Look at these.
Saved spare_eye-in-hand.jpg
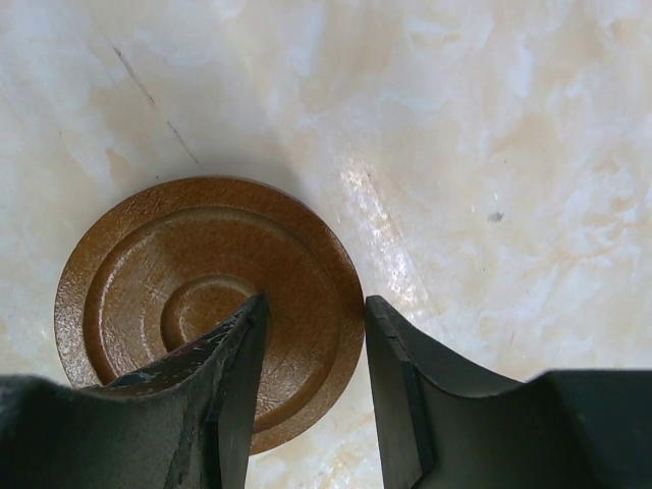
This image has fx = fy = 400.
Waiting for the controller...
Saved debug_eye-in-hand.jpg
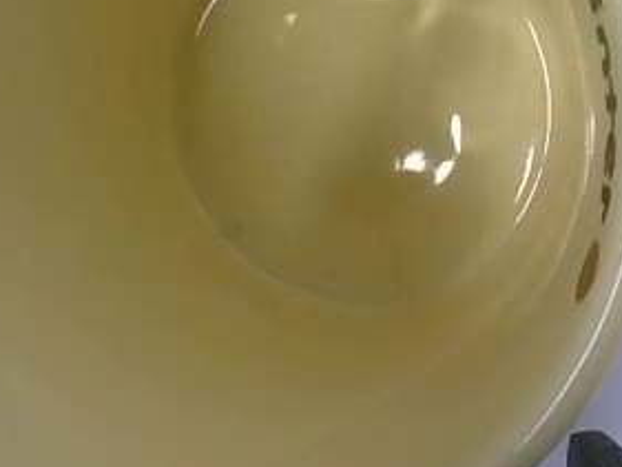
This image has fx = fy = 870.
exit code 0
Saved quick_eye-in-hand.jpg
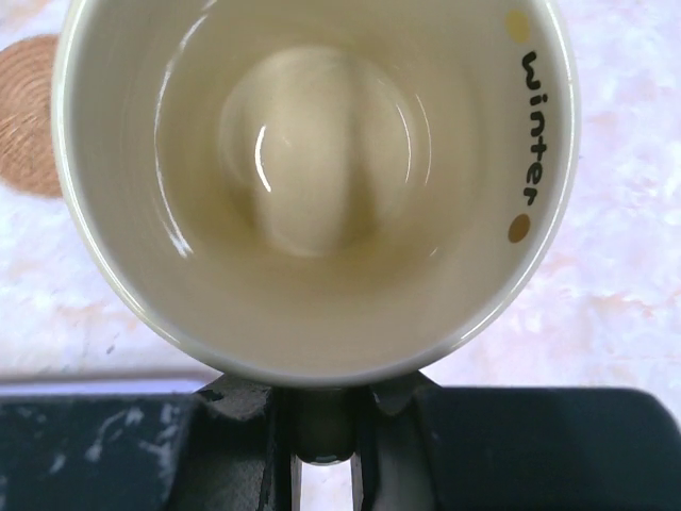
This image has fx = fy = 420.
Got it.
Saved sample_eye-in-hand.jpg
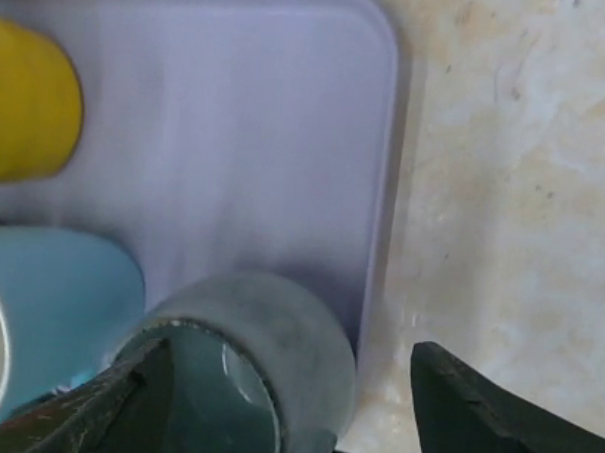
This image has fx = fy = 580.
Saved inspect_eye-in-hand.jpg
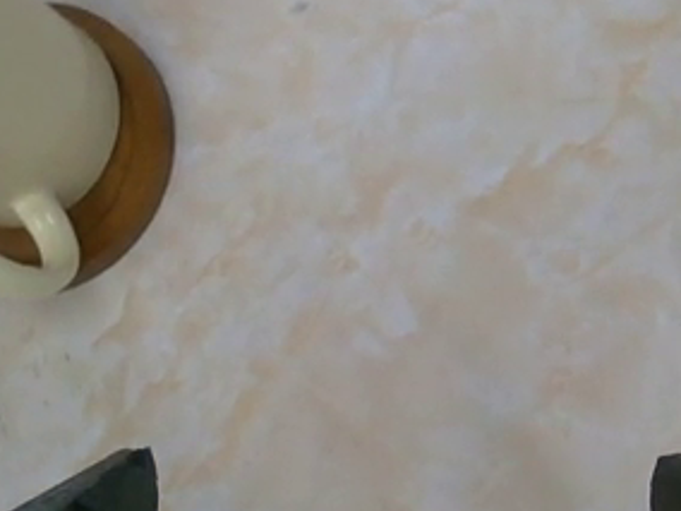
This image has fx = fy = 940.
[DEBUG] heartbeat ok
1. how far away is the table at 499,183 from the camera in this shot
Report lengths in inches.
That's 12.5 inches.
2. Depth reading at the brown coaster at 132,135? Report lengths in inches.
Close to 13.7 inches.
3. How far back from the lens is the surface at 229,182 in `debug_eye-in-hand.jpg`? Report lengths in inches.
It's about 5.9 inches away.
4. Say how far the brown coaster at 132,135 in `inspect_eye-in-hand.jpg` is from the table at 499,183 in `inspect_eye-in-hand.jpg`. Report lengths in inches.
Roughly 5.2 inches.
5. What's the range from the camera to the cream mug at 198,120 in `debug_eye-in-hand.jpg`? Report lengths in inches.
Estimated at 5.8 inches.
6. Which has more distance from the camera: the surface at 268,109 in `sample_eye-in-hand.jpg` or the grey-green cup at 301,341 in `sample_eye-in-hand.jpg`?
That would be the surface at 268,109 in `sample_eye-in-hand.jpg`.
